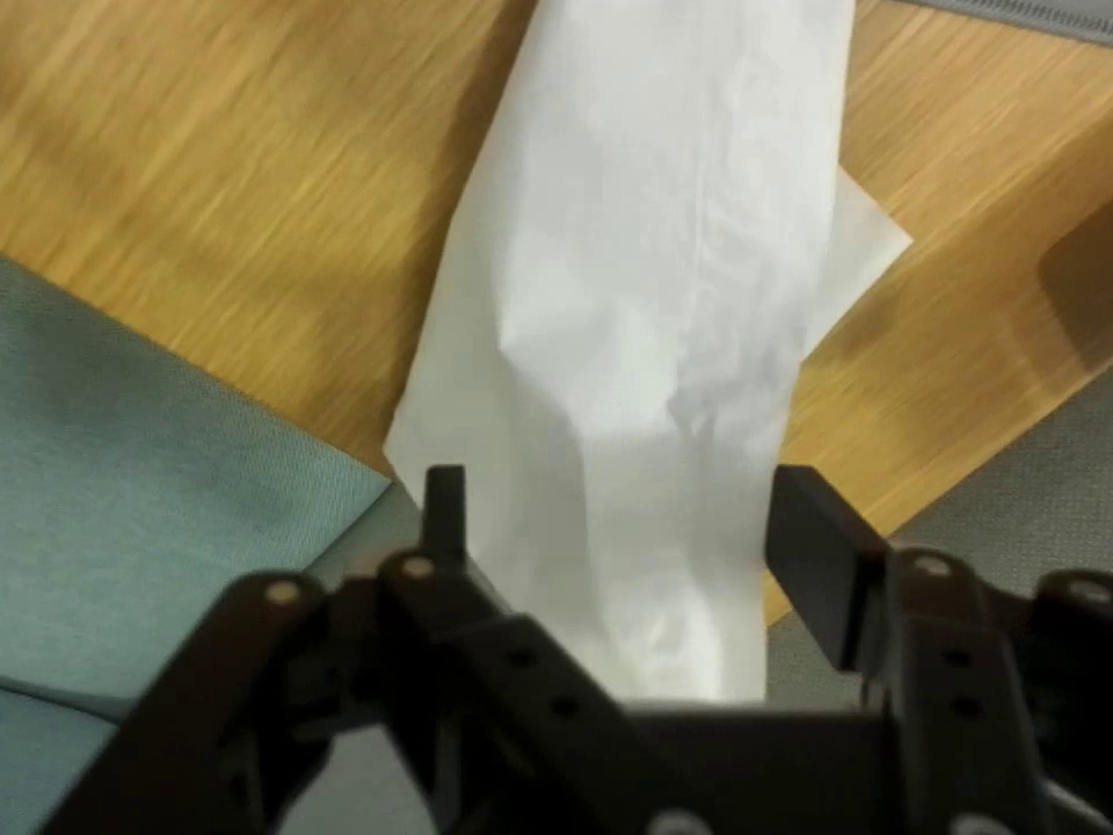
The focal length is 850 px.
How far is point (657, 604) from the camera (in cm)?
17.6
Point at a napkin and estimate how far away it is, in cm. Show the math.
Location: (622, 326)
Edges: (439, 268), (797, 366)
Size in the image = √((797 - 439)² + (366 - 268)²) = 371 px
True size ≈ 7.8 cm
Depth = focal length · true size / size in the image = 850 · 7.8 / 371 = 17.9 cm
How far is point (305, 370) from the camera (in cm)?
20.4
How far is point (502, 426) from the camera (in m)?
0.185
